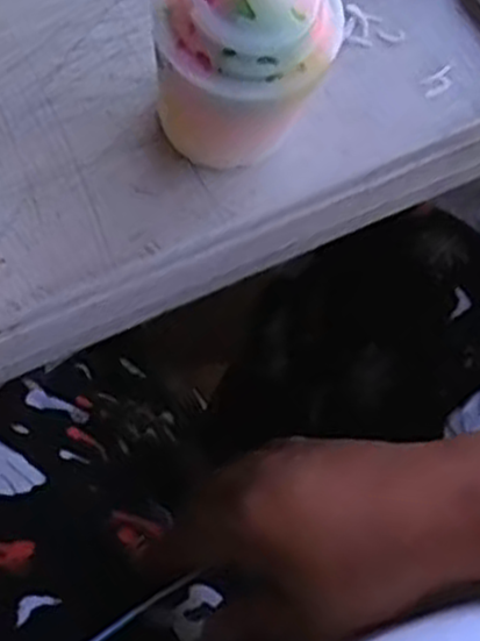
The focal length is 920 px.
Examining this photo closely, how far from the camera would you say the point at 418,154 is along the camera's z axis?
0.344 m

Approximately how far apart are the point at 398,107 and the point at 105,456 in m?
0.282

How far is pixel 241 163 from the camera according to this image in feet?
1.072

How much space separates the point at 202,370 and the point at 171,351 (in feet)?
0.109

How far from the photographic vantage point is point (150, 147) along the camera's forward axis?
0.326 meters

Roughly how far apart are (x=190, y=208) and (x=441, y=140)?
9.7 cm

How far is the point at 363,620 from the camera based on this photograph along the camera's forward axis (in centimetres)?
35.1

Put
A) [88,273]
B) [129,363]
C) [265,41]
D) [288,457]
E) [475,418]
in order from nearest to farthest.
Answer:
[265,41]
[88,273]
[288,457]
[475,418]
[129,363]

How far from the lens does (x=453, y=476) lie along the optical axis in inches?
13.70

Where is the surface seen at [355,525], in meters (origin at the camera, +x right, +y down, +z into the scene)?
(0.041, 0.074, 0.349)

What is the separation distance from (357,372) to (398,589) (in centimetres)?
16.4

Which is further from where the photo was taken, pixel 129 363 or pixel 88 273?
pixel 129 363

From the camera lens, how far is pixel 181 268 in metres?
0.323

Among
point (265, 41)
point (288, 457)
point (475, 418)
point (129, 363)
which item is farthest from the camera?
point (129, 363)

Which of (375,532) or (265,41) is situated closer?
(265,41)

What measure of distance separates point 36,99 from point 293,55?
10.7 cm

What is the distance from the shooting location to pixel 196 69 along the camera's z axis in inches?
10.64

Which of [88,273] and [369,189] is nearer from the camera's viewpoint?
[88,273]

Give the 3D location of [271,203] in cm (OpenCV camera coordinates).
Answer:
(1.1, -4.2, 32.8)

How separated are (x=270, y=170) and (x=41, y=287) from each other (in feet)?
0.300

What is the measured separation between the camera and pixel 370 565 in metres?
0.347

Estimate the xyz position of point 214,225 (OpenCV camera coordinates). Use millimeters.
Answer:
(-9, -33, 322)

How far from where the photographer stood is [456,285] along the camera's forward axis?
0.500m
